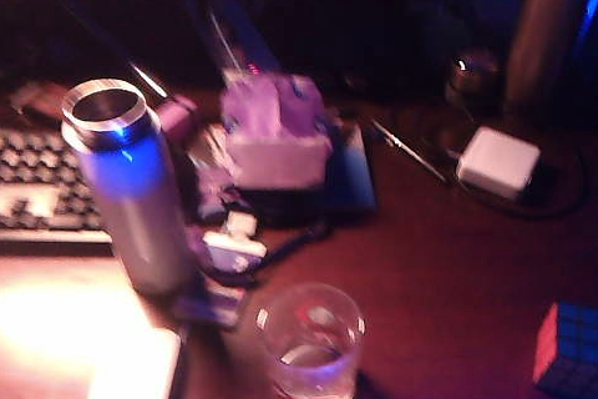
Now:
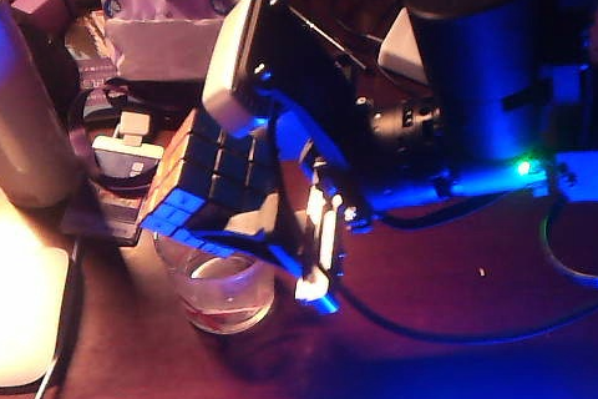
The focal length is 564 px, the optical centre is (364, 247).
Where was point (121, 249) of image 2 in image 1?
[222, 334]
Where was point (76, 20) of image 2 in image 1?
[198, 132]
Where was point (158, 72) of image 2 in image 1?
[266, 181]
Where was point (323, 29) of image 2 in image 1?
[408, 144]
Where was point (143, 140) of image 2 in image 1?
[248, 238]
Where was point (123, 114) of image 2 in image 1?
[233, 215]
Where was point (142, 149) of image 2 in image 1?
[247, 245]
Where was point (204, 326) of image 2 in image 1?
out of view
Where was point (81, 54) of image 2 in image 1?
[201, 162]
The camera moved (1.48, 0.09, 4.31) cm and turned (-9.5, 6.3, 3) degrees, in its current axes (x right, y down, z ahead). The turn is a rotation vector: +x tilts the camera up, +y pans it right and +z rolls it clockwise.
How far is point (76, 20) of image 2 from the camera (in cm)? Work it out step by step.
Match in image 1: (198, 132)
Lens distortion: small
Without the rotation = (198, 132) rotated by (9.5, -6.3, -3) degrees = (109, 35)
Disparity in x = 109 - 76 = 33 px
Pixels from centre = 109 - 364 = -255 px
Depth = (focal length * move right - pixels from centre * move ahead) / disparity = (564 * 1.48 - (-255) * 4.31) / 33 = (834.72 - (-1099.05)) / 33 = 1933.77 / 33 = 58.6 cm
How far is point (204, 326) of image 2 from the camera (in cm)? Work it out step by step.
Match in image 1: out of view, so can't triangulate
Depth ~ 43.4 cm
